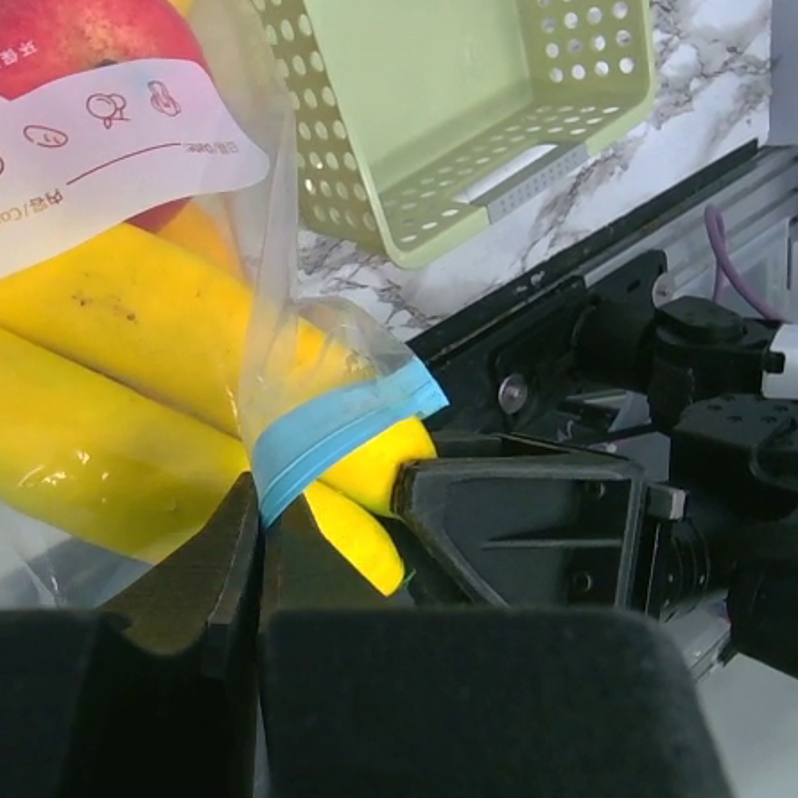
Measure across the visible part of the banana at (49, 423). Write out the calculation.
Actual span ≈ 3.3 cm
Edges: (11, 504), (76, 367)
Span in the image = √((76 − 11)² + (504 − 367)²) = 152 px
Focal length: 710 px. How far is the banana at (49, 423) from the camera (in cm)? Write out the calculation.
Depth = focal length × actual span / span in the image = 710 × 3.3 / 152 = 15.4 cm
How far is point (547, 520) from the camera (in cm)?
21.7
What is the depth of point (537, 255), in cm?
50.3
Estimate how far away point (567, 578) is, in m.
0.227
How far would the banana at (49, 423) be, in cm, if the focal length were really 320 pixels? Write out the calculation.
Depth = focal length × actual span / span in the image = 320 × 3.3 / 152 = 6.9 cm
